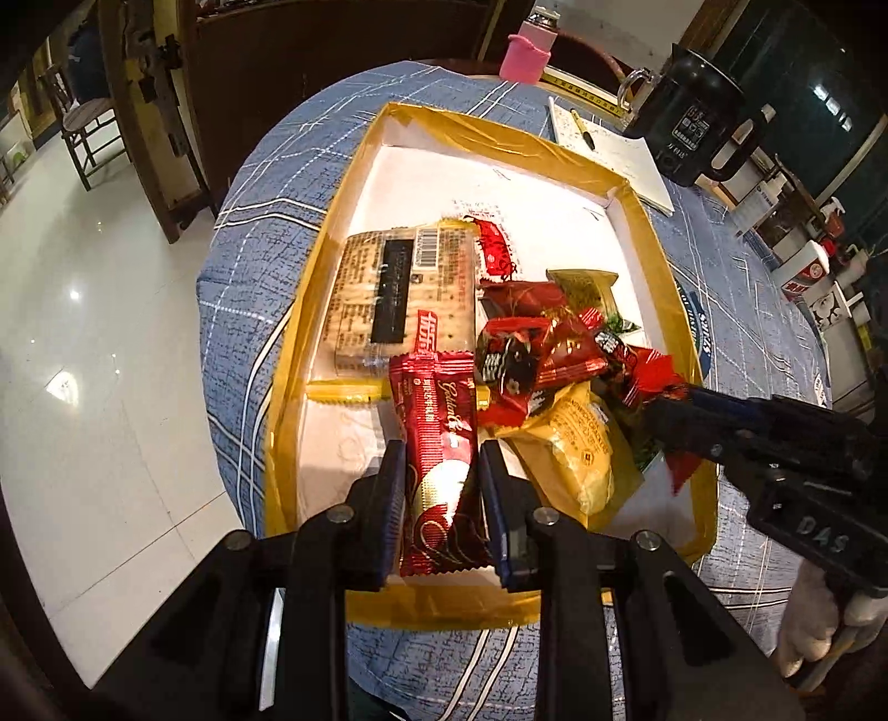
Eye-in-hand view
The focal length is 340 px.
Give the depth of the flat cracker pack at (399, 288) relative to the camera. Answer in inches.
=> around 6.0 inches
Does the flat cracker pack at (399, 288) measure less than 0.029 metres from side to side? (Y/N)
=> N
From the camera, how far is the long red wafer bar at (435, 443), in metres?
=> around 0.120 metres
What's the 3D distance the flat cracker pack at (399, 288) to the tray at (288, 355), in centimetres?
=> around 6.0 centimetres
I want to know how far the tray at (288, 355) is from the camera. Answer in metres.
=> around 0.117 metres
